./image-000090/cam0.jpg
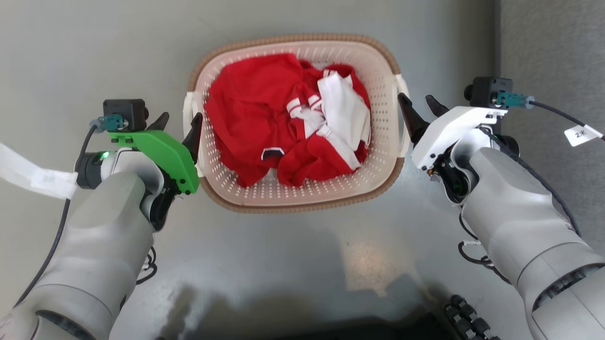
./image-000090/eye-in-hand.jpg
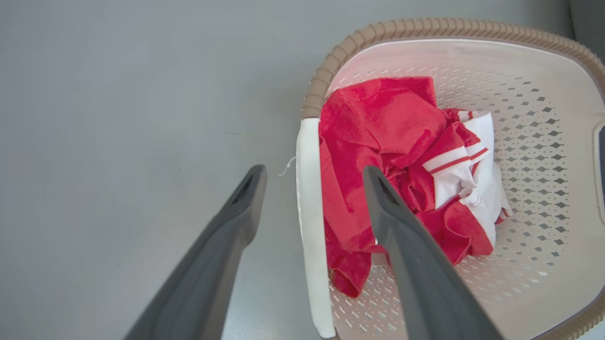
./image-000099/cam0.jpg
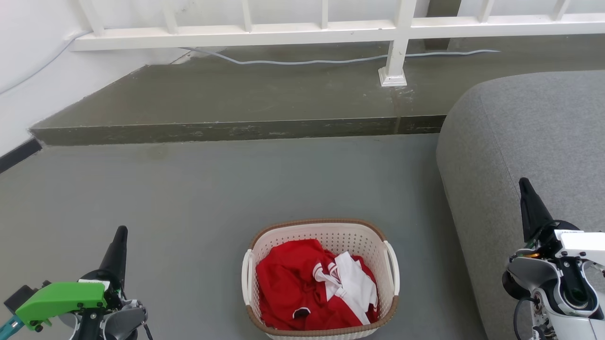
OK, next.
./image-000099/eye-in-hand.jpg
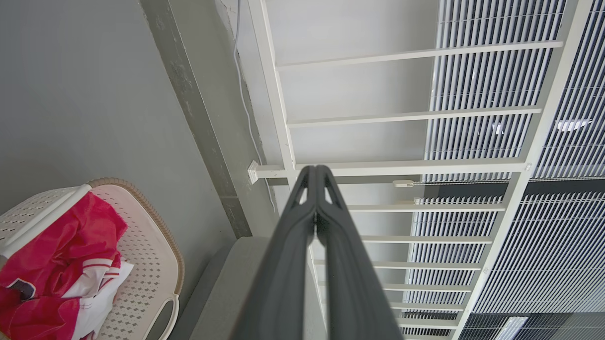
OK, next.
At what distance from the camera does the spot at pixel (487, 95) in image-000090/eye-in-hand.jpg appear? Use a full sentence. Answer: The depth of the spot at pixel (487, 95) in image-000090/eye-in-hand.jpg is 23 cm.
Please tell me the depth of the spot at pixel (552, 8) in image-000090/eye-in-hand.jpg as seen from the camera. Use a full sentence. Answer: Seen from the camera, the spot at pixel (552, 8) in image-000090/eye-in-hand.jpg lies at a depth of 33 cm.
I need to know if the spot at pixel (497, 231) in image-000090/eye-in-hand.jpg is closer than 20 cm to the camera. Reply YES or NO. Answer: NO
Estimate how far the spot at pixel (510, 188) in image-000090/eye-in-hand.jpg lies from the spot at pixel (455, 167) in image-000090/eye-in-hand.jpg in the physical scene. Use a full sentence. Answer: The spot at pixel (455, 167) in image-000090/eye-in-hand.jpg and the spot at pixel (510, 188) in image-000090/eye-in-hand.jpg sit about 11 cm from each other.
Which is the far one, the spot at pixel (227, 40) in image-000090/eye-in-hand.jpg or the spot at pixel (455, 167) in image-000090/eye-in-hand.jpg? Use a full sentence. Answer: In terms of distance to the camera, between the spot at pixel (227, 40) in image-000090/eye-in-hand.jpg and the spot at pixel (455, 167) in image-000090/eye-in-hand.jpg the larger belongs to the spot at pixel (227, 40) in image-000090/eye-in-hand.jpg.
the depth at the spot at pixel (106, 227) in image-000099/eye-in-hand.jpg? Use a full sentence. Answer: The scene depth at the spot at pixel (106, 227) in image-000099/eye-in-hand.jpg is 39 cm.
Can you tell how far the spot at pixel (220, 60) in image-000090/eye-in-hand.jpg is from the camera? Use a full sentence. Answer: Relative to the camera, the spot at pixel (220, 60) in image-000090/eye-in-hand.jpg sits at a depth of 25 cm.
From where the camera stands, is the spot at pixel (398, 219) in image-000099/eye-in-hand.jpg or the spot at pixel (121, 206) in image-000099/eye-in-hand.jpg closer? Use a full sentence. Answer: Out of the spot at pixel (398, 219) in image-000099/eye-in-hand.jpg and the spot at pixel (121, 206) in image-000099/eye-in-hand.jpg, closest to the camera is the spot at pixel (121, 206) in image-000099/eye-in-hand.jpg.
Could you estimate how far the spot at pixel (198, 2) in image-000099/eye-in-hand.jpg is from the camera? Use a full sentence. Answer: The image puts the spot at pixel (198, 2) in image-000099/eye-in-hand.jpg at a depth of 65 cm.
